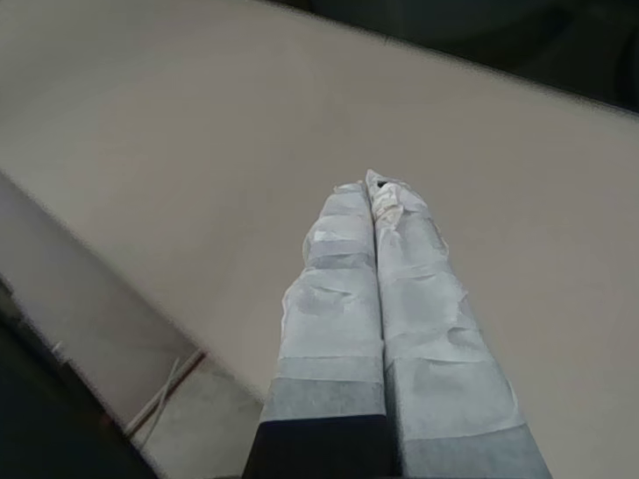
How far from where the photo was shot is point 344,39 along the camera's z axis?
45.5 cm

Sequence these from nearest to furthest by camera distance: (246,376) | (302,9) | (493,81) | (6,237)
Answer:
(246,376), (493,81), (302,9), (6,237)

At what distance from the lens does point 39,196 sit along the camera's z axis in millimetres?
456

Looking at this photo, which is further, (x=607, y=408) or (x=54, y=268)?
(x=54, y=268)

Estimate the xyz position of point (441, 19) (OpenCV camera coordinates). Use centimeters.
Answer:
(9.5, -17.2, 43.6)

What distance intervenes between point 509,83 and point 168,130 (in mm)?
261

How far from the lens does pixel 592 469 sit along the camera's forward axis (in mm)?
252

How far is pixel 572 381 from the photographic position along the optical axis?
0.897ft

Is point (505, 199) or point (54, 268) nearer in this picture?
point (505, 199)

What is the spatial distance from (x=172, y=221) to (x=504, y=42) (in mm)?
270

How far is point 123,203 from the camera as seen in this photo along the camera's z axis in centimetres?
42.3

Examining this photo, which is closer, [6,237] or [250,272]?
[250,272]

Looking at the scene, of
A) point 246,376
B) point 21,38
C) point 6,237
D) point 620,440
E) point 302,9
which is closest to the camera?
point 620,440

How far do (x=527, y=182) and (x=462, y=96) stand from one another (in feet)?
0.281

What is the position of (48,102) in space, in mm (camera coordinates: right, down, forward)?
(-253, -129, 526)

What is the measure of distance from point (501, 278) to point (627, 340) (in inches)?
2.66

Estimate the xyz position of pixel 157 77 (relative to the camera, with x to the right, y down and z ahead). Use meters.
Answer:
(-0.143, -0.144, 0.497)

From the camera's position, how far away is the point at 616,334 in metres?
0.278

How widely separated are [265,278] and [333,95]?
15.7 centimetres

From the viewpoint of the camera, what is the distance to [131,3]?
58.2 cm

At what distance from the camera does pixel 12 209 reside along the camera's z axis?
2.763 feet

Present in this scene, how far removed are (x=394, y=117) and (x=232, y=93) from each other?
141 millimetres

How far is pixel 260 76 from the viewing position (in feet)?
1.505
